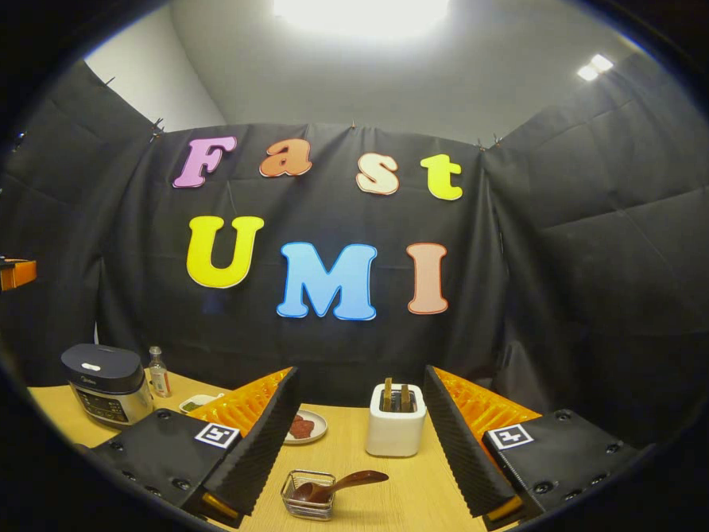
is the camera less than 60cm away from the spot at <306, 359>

No.

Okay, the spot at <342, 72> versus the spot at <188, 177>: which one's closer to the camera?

The spot at <188, 177>.

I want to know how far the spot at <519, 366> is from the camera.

81.4cm.

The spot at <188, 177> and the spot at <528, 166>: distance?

162.4cm.

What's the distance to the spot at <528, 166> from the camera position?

88.5cm.

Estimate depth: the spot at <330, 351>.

90.2cm.

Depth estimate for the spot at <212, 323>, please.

87.8cm.

